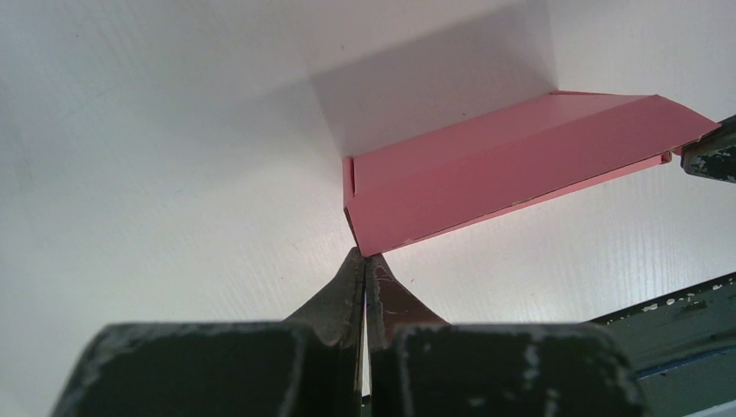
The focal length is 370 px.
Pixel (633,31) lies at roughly 0.202 meters from the camera.
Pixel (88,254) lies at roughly 0.225 meters from the camera.
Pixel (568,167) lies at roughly 0.130 meters from the camera.
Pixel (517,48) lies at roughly 0.201 meters from the camera.
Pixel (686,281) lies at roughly 0.264 meters from the camera.
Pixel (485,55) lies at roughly 0.201 meters from the camera.
